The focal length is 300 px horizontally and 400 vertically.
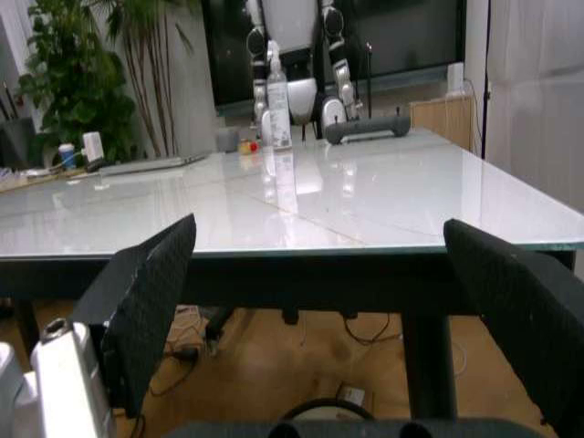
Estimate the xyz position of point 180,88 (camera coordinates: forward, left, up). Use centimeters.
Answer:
(282.1, 105.8, 97.1)

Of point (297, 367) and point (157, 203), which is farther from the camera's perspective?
point (297, 367)

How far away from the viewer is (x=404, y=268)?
8.34 inches

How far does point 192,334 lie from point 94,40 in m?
2.211

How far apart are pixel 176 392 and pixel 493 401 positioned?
131.1 cm

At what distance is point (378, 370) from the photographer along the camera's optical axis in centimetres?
128.2

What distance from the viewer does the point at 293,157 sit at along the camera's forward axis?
2.203 feet

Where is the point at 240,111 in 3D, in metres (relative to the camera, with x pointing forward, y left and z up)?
(2.566, 0.434, 0.725)

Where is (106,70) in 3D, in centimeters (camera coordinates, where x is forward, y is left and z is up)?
(254.5, 160.6, 99.6)

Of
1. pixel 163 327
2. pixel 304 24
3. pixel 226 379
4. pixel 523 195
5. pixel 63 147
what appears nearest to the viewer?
pixel 163 327

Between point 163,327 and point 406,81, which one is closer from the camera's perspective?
point 163,327

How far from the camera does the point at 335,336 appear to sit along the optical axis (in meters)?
1.502

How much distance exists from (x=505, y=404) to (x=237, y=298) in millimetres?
1293

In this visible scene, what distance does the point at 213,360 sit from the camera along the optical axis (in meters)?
1.471

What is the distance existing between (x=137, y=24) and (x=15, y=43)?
43.73 inches

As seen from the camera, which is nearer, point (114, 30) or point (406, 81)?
point (406, 81)

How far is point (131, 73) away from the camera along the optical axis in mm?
2614

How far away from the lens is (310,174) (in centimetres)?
46.0

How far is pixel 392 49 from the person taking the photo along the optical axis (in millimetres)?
2139

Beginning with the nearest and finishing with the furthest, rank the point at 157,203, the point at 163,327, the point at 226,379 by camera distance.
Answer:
the point at 163,327, the point at 157,203, the point at 226,379

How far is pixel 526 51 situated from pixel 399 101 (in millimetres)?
1001

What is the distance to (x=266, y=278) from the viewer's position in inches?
9.75

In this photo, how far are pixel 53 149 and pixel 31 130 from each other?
0.436 m
